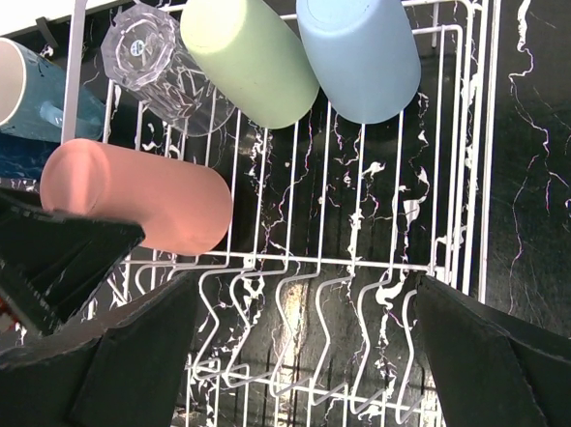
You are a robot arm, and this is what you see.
Best lateral move for the gripper to clear the salmon-pink tumbler: right.
The sideways direction that takes the gripper toward the blue cup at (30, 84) is left.
